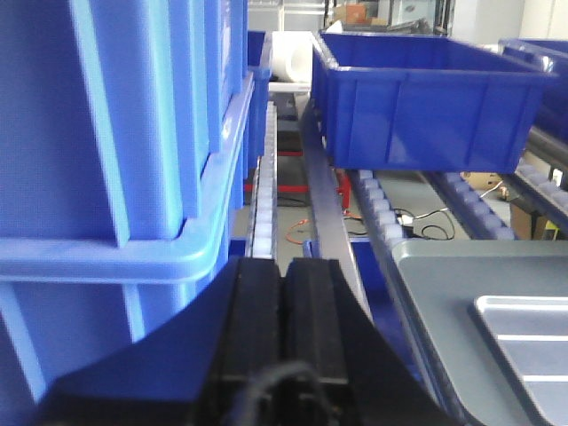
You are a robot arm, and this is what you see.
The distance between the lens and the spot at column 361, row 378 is 7.1 cm.
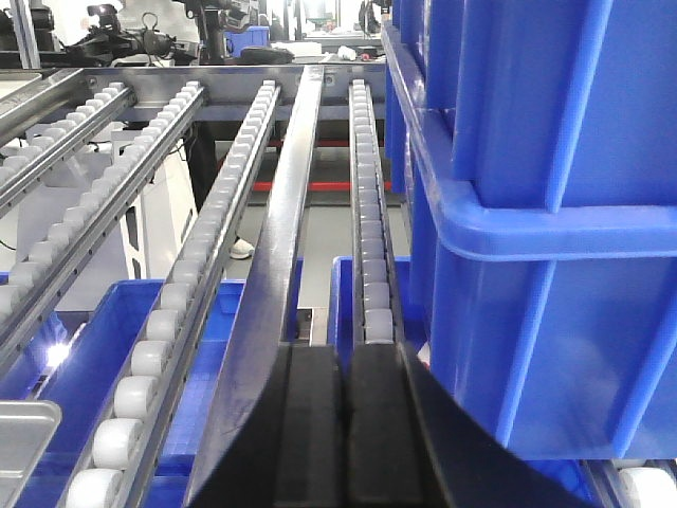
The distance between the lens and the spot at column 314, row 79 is 96.3 cm.
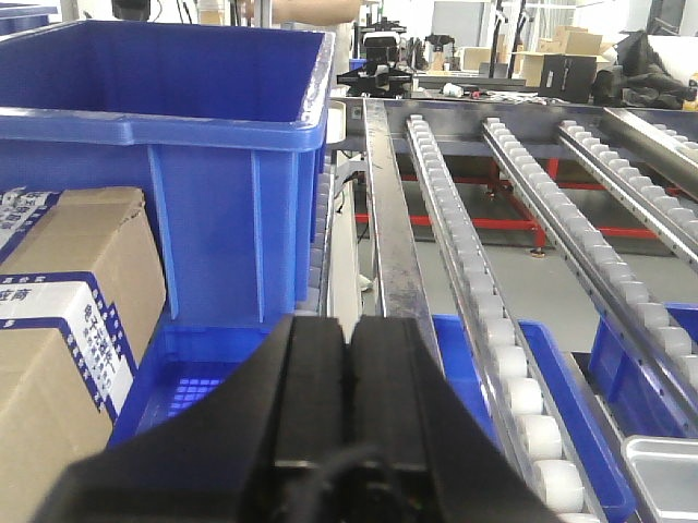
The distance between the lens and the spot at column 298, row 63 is 72.3 cm.
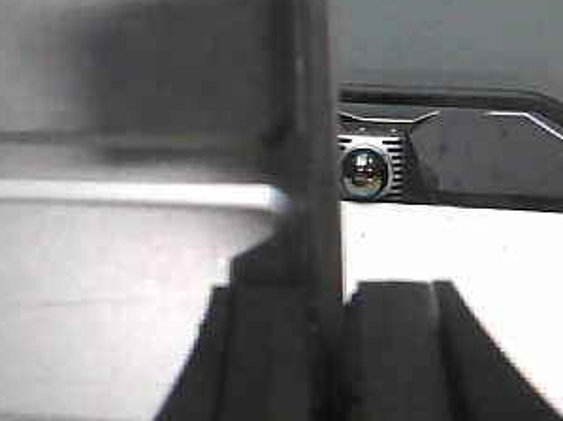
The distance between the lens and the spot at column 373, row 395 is 10.1 cm.
